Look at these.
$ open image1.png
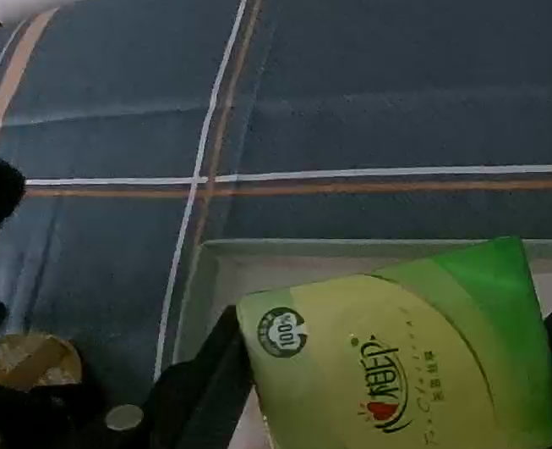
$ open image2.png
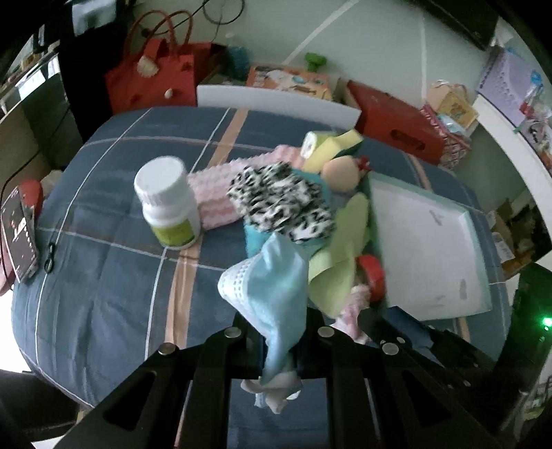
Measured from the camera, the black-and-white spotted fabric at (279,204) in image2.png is 140mm away.
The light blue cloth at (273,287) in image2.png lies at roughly 77mm from the camera.
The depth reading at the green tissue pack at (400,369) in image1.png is 99mm.
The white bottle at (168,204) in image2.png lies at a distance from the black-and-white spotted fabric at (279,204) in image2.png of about 103mm.
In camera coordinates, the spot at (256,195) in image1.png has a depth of 242mm.
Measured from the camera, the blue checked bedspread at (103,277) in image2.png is 196mm away.
